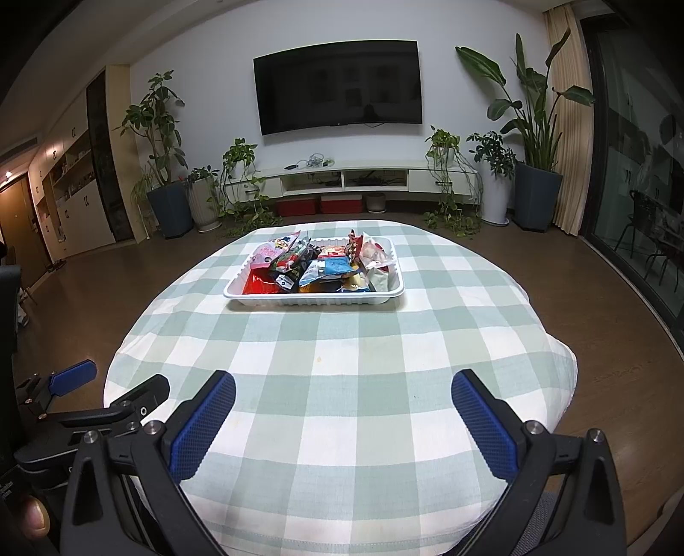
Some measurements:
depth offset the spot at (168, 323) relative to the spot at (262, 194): -1.6 m
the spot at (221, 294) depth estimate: 0.4 m
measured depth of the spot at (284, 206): 2.1 m
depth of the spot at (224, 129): 1.8 m
